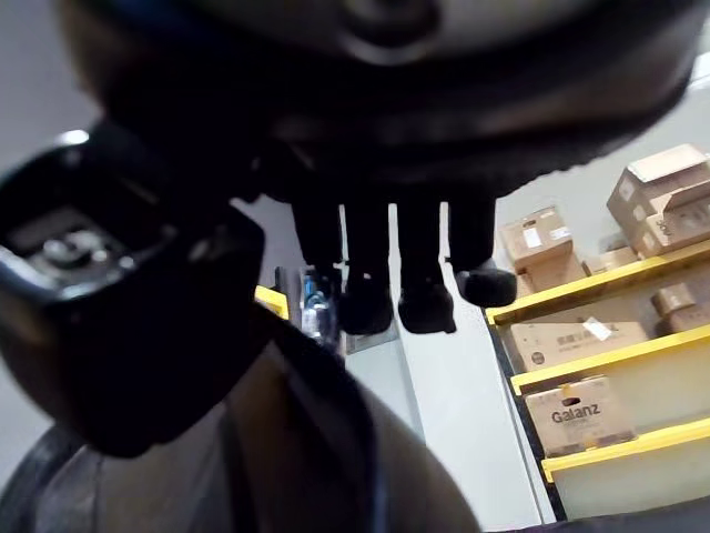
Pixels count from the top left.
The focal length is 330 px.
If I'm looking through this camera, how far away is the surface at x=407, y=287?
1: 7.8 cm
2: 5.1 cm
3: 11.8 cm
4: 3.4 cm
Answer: 3
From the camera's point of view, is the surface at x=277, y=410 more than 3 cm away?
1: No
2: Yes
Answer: 2
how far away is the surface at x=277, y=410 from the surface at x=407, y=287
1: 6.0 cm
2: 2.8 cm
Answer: 1
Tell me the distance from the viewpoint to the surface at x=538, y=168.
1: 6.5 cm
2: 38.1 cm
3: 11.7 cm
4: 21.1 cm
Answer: 1
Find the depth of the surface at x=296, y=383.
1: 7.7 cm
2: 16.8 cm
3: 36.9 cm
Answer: 1
